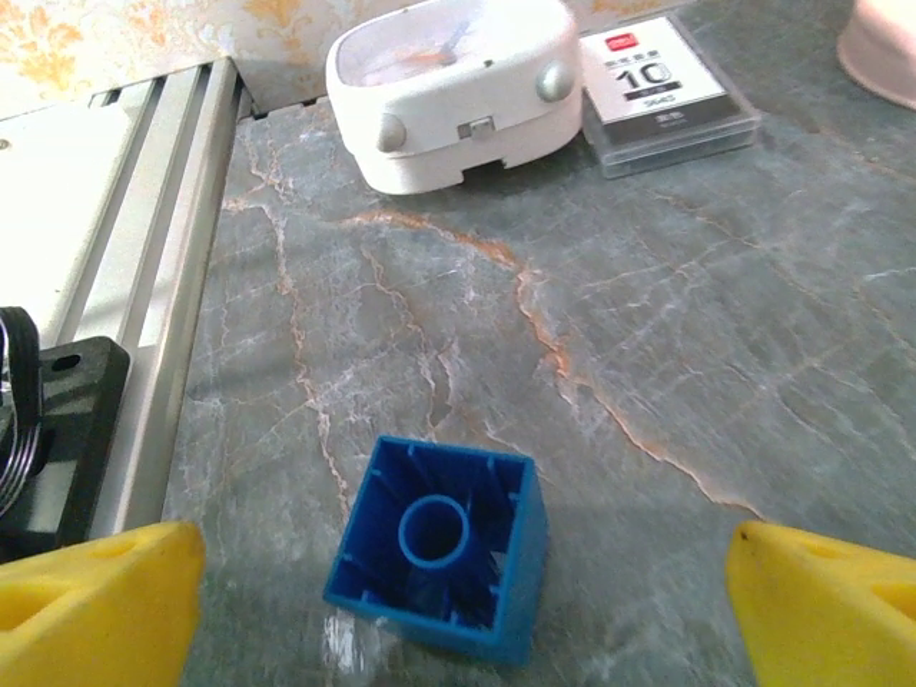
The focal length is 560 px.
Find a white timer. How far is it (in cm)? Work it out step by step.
Position in the image: (457, 86)
Edge pixels: (338, 124), (579, 50)
Span in the image = sqrt((579 - 338)^2 + (124 - 50)^2) = 252 px
Real span ≈ 8.4 cm
Distance = focal length * real span / span in the image = 560 * 8.4 / 252 = 18.7 cm
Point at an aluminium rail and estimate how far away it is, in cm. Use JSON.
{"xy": [158, 285], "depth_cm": 22.0}
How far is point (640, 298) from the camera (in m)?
0.17
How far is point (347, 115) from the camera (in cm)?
18.6
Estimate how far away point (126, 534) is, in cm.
8.5
